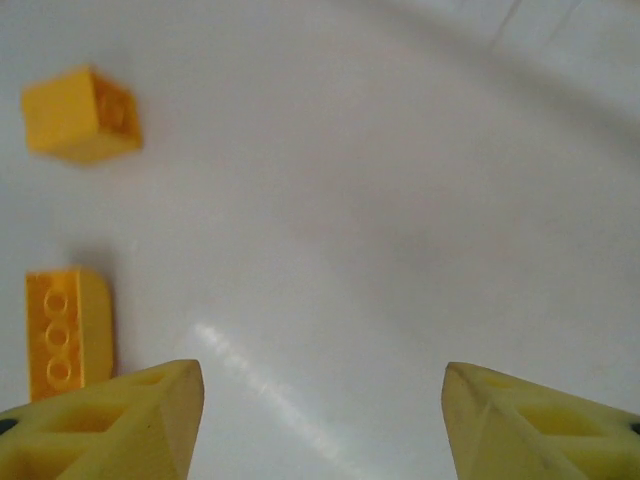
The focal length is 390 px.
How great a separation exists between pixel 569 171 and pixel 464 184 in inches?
1.63

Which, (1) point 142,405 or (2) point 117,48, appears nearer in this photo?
(1) point 142,405

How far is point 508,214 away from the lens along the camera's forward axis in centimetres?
16.4

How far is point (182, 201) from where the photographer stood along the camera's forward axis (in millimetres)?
196

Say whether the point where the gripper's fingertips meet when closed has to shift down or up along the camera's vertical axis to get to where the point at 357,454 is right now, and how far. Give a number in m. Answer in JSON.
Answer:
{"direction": "down", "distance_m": 0.061}

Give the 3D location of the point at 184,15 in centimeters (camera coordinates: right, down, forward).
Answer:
(-6.9, -11.6, 20.1)

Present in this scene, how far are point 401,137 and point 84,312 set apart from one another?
16.6 cm

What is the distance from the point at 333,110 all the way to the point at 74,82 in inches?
4.64

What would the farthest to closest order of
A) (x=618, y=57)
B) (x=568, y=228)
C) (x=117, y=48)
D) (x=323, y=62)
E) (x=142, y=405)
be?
(x=117, y=48) → (x=323, y=62) → (x=568, y=228) → (x=618, y=57) → (x=142, y=405)

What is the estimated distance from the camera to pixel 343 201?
7.05 inches

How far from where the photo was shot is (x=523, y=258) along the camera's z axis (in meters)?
0.16

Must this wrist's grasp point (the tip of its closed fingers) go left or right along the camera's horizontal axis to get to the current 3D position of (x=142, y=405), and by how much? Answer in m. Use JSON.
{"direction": "left", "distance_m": 0.033}

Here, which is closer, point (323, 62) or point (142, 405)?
point (142, 405)

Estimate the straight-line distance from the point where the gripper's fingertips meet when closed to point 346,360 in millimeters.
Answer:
85

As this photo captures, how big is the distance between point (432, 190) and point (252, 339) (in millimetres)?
107

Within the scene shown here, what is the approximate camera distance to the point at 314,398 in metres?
0.18

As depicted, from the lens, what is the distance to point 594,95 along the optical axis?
0.13m

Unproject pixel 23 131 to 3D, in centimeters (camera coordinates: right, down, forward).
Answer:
(-16.6, -6.1, 21.9)

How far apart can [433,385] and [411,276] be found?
0.05 meters

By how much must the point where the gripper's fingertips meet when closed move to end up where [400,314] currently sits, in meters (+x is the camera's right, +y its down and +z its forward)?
(0.035, -0.001, 0.078)

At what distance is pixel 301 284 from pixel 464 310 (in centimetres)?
7.2

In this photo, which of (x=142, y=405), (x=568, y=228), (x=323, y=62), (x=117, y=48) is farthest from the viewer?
(x=117, y=48)

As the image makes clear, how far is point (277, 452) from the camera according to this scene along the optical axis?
181 mm

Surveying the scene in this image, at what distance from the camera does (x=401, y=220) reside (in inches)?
6.82

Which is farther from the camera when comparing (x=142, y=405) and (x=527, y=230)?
(x=527, y=230)

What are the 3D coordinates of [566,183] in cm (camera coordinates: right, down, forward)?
(10.2, -2.3, 15.9)

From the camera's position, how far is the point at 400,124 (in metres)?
0.17
